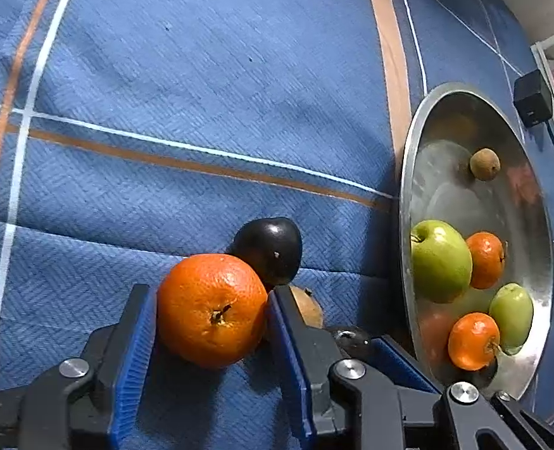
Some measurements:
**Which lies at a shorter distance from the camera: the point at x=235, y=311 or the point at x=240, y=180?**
the point at x=235, y=311

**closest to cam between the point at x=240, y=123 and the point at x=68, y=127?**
the point at x=68, y=127

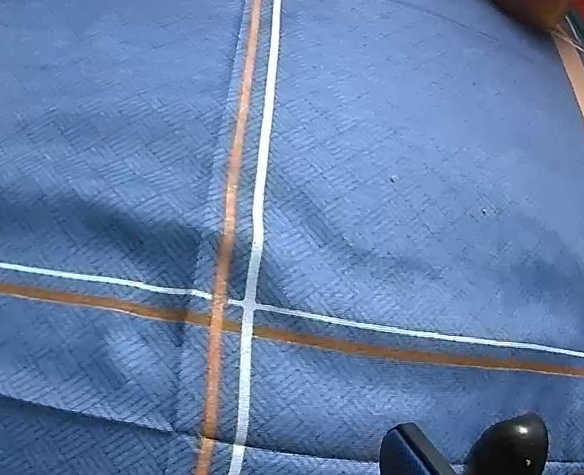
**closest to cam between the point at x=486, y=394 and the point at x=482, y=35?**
the point at x=486, y=394

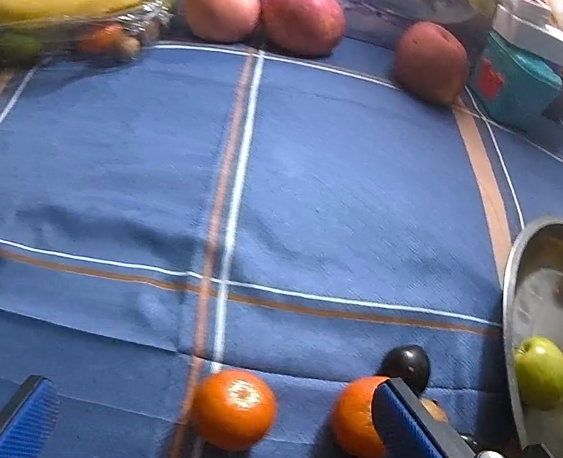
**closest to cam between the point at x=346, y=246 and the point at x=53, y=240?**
the point at x=53, y=240

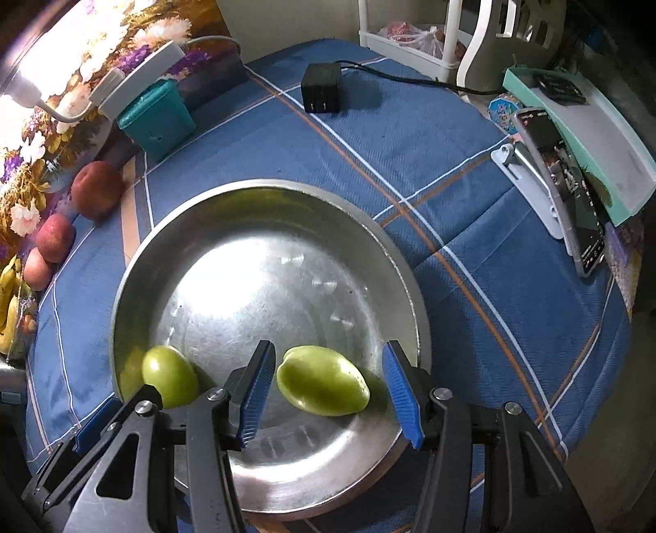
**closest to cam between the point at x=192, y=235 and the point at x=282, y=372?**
the point at x=282, y=372

